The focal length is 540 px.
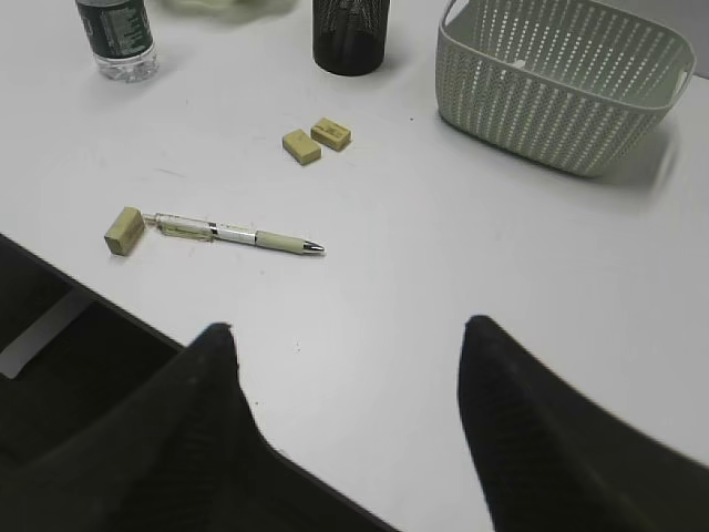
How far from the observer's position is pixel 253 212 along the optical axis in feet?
1.47

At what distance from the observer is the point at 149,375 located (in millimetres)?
1148

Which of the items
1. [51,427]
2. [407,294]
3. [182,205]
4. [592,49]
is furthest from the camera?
[51,427]

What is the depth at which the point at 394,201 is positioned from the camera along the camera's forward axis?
0.46 m

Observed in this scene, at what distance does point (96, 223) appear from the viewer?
43.3 cm

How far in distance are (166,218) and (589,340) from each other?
331mm

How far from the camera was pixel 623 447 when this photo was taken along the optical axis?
0.237 feet

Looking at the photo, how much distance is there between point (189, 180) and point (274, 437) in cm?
23.6

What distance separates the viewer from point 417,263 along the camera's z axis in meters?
0.42

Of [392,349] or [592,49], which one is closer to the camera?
[392,349]

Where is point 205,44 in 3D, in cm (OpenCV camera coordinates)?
(-16.3, -21.6, 59.0)

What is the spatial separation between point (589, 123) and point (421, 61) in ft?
0.72

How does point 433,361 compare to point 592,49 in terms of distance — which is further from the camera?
point 592,49

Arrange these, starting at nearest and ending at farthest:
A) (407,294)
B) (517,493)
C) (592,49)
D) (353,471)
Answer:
(517,493) < (353,471) < (407,294) < (592,49)

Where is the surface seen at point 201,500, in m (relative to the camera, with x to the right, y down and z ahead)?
(-0.027, 0.044, 0.094)

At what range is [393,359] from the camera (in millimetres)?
371

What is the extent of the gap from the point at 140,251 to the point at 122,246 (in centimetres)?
1.5

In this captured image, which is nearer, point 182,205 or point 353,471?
point 353,471

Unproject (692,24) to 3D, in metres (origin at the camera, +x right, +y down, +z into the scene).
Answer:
(0.366, -0.240, 0.595)

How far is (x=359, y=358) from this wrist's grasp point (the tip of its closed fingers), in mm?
255

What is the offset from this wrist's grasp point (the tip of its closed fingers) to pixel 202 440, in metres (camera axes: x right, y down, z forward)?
(-0.026, 0.008, -0.027)

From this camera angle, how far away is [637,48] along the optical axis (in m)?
0.51

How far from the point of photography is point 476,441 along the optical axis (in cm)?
11.0

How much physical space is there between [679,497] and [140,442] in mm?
66

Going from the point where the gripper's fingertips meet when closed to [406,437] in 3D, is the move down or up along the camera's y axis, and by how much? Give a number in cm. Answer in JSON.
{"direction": "down", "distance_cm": 9.4}

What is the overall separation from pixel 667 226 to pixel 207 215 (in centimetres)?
38.2

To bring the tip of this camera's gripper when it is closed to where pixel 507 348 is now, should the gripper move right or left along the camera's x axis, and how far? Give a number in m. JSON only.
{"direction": "right", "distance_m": 0.029}
